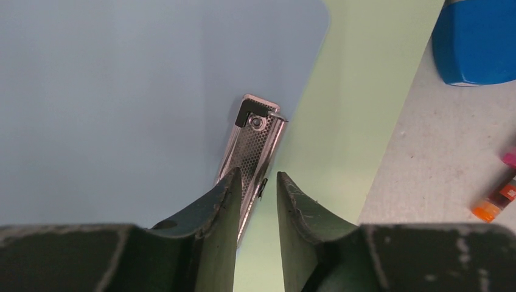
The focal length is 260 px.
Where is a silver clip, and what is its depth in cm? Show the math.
Location: (260, 124)
Edge pixels: (222, 162), (266, 178)
Apparent span = √((266 − 222)² + (178 − 162)²) = 47 px
Real span ≈ 2.9 cm
Depth = focal length × real span ÷ apparent span = 260 × 2.9 ÷ 47 = 16.0 cm
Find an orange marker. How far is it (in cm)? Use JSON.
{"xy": [486, 210], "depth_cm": 15.5}
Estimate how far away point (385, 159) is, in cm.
16.3
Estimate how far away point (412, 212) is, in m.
0.17
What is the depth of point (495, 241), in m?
0.03
